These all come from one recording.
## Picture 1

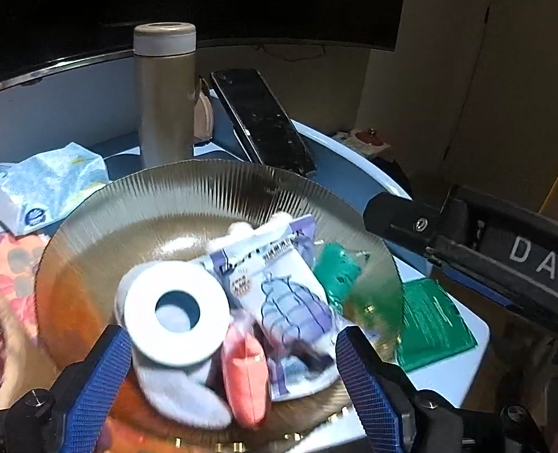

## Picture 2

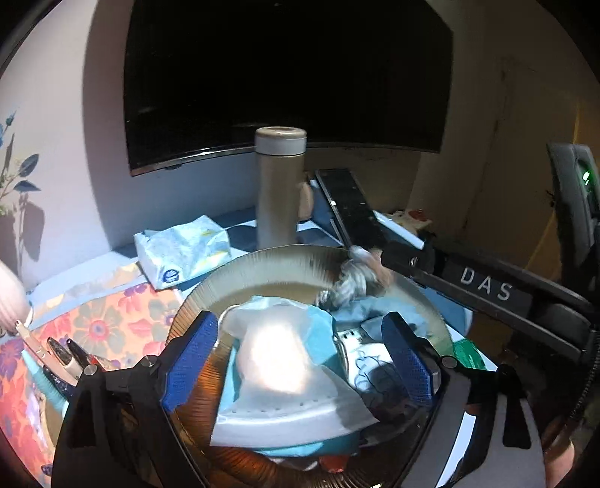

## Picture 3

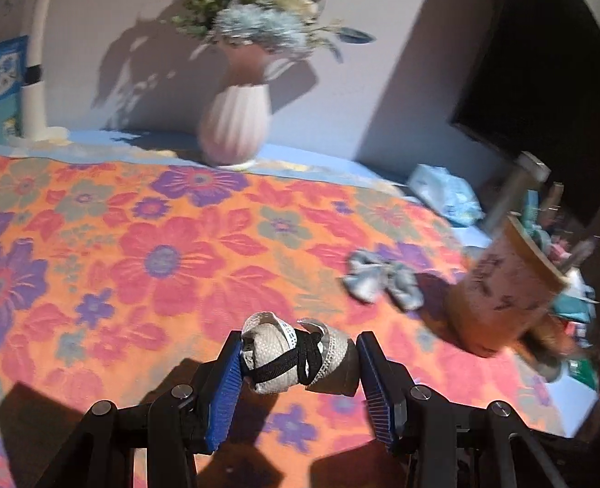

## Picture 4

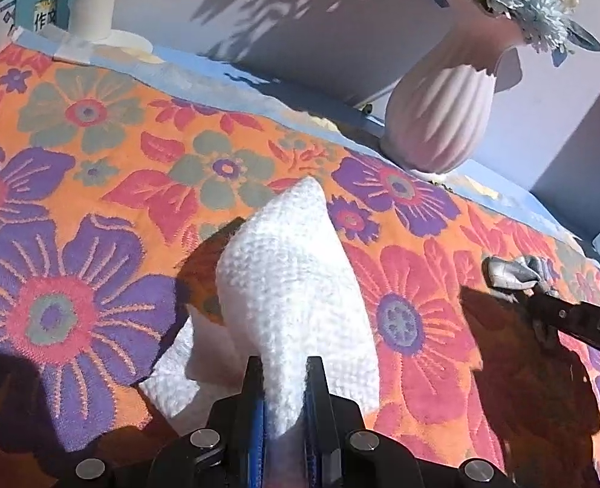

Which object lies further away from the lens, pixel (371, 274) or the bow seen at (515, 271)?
The bow seen at (515, 271).
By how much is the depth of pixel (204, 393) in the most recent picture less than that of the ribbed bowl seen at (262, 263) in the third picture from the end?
16.1 cm.
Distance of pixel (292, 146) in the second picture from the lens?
28.0 cm.
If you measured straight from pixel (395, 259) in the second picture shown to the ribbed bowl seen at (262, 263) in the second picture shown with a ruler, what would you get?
17.8 cm.
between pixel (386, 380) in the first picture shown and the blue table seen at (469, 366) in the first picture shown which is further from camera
The blue table seen at (469, 366) in the first picture shown.
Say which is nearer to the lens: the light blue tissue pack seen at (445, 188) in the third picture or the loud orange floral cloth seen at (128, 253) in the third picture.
The loud orange floral cloth.
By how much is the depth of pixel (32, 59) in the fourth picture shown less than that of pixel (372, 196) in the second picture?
56.9 cm.
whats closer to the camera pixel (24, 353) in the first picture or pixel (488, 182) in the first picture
Pixel (24, 353) in the first picture.
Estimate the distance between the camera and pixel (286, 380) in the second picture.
12.0 cm.
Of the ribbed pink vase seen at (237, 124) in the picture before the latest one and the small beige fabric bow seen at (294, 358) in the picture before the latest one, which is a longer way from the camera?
The ribbed pink vase.
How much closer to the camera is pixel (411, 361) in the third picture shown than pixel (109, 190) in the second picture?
9.1 cm.
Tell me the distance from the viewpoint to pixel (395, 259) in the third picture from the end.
13.3 cm.
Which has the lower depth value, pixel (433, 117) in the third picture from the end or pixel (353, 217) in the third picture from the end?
Pixel (353, 217) in the third picture from the end.
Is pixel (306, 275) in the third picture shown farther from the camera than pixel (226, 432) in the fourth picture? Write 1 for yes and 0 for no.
1
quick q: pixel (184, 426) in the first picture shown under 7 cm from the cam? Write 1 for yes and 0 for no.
0
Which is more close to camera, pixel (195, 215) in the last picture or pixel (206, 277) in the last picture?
Pixel (206, 277) in the last picture.
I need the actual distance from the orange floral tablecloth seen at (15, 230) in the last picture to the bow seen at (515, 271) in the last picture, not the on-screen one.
31.4 cm.
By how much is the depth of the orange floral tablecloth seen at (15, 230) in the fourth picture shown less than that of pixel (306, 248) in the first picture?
10.2 cm.
